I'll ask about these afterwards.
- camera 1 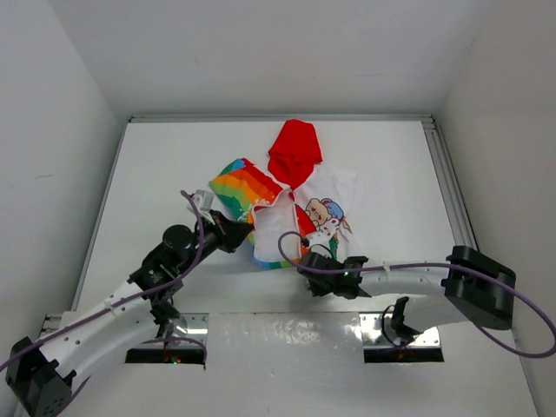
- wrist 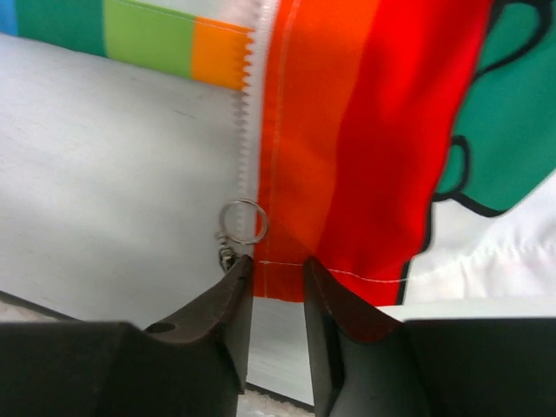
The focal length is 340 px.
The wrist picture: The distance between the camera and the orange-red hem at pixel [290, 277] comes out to 0.145 m.
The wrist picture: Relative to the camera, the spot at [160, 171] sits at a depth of 0.145 m.
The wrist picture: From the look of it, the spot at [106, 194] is 0.151 m from the camera.
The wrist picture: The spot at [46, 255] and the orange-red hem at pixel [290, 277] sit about 0.118 m from each other.
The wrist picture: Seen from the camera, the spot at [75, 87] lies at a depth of 0.137 m.
